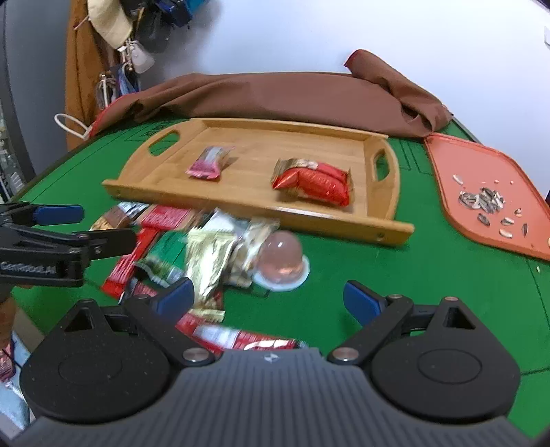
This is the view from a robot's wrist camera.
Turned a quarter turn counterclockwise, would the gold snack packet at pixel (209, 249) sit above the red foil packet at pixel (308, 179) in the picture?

no

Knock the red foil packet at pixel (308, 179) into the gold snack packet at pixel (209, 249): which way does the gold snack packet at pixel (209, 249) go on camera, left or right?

left

